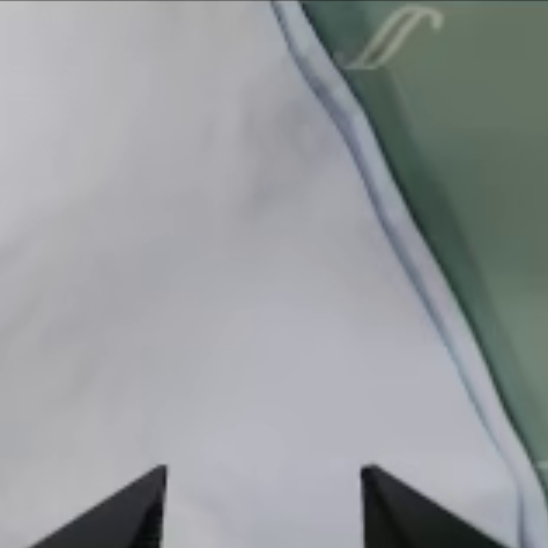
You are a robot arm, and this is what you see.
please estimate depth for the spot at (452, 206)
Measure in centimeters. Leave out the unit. 20.7
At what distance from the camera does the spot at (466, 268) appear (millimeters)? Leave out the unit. 210
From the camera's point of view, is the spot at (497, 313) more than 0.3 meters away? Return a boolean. false
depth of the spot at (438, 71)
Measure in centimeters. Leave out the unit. 20.0
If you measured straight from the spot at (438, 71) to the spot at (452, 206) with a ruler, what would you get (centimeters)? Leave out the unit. 3.4
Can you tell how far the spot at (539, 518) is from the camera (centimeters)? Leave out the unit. 22.0
